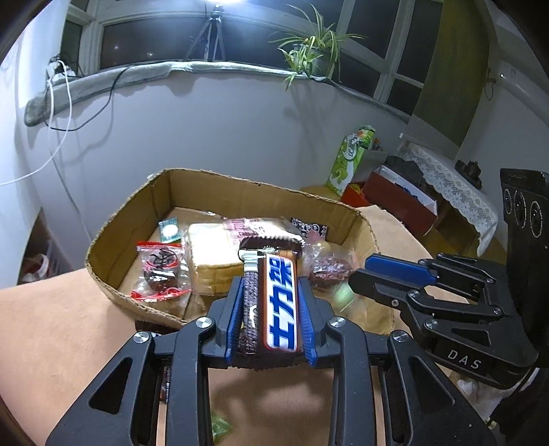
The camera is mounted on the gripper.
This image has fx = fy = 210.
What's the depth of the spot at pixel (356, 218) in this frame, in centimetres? Around 24.6 cm.
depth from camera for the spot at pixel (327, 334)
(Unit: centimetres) 7.3 cm.
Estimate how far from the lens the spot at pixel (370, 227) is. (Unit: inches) Looks like 8.7 in.
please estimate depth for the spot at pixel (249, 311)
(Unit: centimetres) Roughly 9.4 cm.
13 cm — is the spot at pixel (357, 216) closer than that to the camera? no
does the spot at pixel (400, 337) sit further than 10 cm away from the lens no
